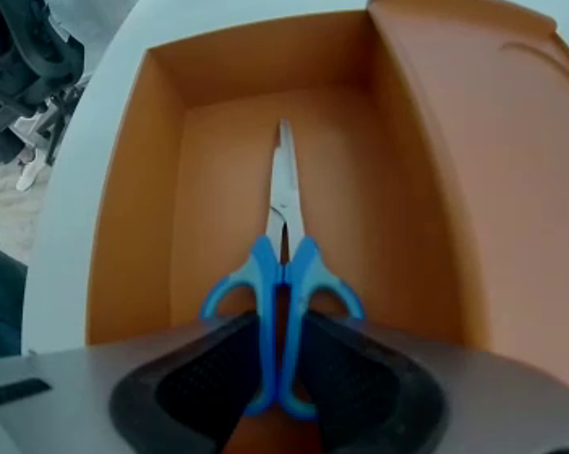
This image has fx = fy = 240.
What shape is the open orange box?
The open orange box is roughly rectangular with rounded corners.

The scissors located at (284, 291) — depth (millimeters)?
119

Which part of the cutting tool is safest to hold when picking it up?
The handles, not the blades.

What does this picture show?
A robot's or hand-held gripper's black fingers reach toward blue-handled scissors inside an open orange box on a pale table.

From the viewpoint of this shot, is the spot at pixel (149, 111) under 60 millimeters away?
no

